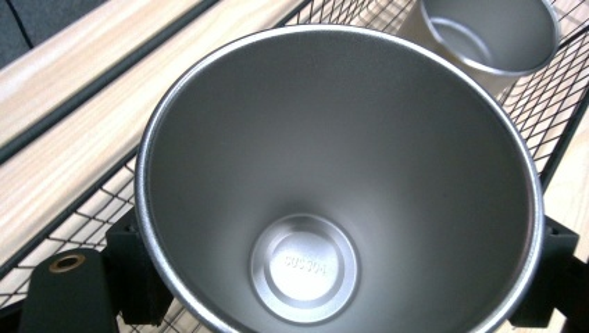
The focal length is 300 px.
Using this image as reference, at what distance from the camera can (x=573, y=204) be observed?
22.5 centimetres

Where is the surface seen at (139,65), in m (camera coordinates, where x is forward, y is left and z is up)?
(0.226, 0.117, 0.076)

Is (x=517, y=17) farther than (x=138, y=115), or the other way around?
(x=138, y=115)

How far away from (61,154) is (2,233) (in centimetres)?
5.6

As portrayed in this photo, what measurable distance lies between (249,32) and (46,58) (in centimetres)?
15.1

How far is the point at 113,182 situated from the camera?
195mm

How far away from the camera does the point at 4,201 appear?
18.4cm

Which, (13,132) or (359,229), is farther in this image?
(13,132)

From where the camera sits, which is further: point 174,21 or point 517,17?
point 174,21

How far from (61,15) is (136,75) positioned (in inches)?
46.71

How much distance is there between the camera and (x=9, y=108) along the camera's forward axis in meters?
0.204

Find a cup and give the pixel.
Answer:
(341,188)

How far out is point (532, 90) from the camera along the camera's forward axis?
254 mm

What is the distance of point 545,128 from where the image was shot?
0.243m

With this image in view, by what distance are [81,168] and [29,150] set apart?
0.119 ft

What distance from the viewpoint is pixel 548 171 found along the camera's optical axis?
0.457ft

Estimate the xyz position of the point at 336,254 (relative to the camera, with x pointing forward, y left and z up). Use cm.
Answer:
(14.1, -2.0, -4.1)

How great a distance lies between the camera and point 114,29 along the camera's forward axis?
0.233m
